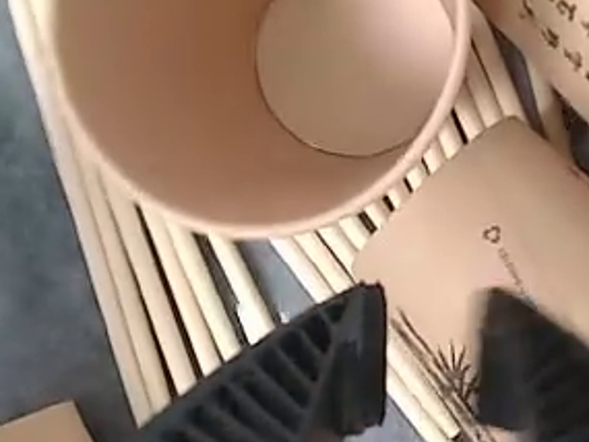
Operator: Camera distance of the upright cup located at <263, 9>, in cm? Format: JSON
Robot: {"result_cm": 25.0}
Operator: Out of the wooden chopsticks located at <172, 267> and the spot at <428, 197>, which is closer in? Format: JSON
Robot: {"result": "spot at <428, 197>"}
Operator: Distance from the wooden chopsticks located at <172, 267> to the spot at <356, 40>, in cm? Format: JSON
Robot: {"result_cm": 8.0}
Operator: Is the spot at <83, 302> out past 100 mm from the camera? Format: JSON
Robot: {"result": true}
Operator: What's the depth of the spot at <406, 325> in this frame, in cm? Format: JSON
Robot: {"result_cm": 19.8}
